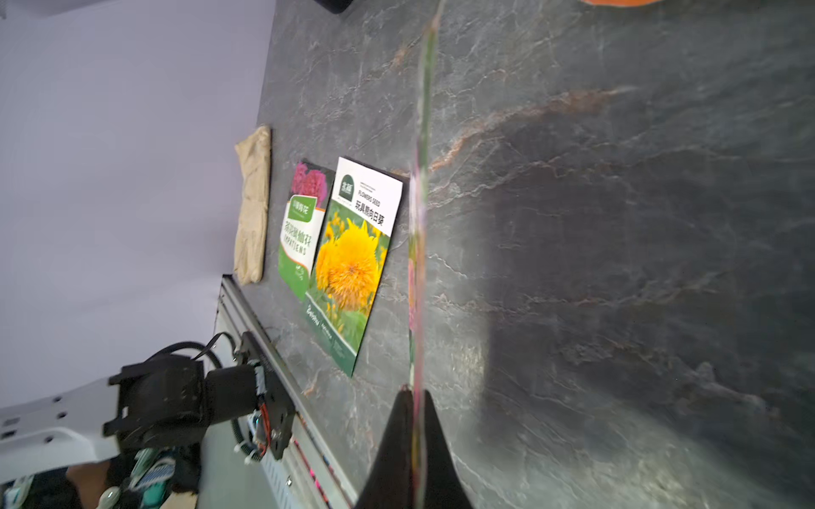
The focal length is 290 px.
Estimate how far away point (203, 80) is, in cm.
51.9
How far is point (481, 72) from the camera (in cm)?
18.9
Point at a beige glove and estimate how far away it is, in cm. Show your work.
Position in the image: (253, 149)
Endpoints: (251, 282), (253, 133)
Apparent size = sqrt((253 - 251)^2 + (282 - 133)^2) = 149 px
Physical size ≈ 24.2 cm
Depth = focal length * physical size / apparent size = 290 * 24.2 / 149 = 47.1 cm
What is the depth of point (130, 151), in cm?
48.7
